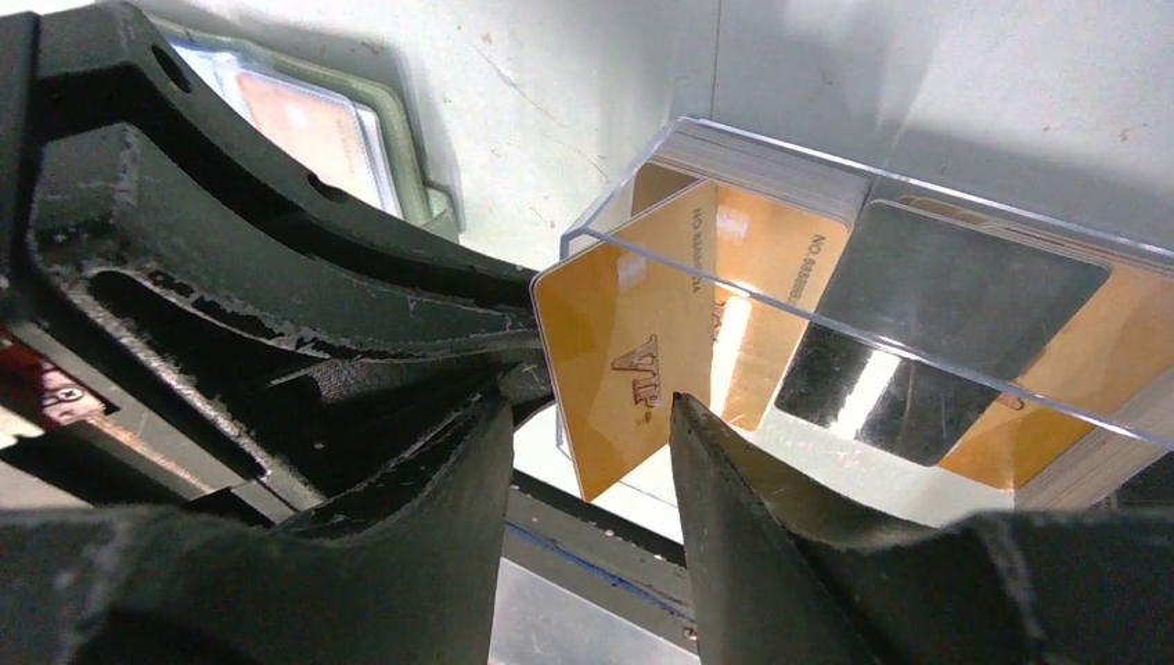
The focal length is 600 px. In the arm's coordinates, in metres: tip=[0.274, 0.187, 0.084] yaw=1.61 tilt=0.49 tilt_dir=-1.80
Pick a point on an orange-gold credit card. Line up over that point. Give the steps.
Orange-gold credit card: pixel (625, 308)
Where the gripper would land: (589, 403)
Offset right in the image: about 0.004 m
Offset up in the image: about 0.025 m
Image right, in the arm's axes = (cos(yaw), sin(yaw)) = (cos(1.61), sin(1.61)) = (-0.039, 0.999)
Image up, in the arm's axes = (-sin(yaw), cos(yaw)) = (-0.999, -0.039)
Move = offset right * image right + offset up * image up = 0.004 * (-0.039, 0.999) + 0.025 * (-0.999, -0.039) = (-0.025, 0.003) m
Goal = tip + move = (0.274, 0.187) + (-0.025, 0.003) = (0.249, 0.190) m
Distance to move = sqrt((-0.025)^2 + 0.003^2) = 0.025 m
Lined up to begin with (within 0.02 m)? 0.025 >= 0.02, so no
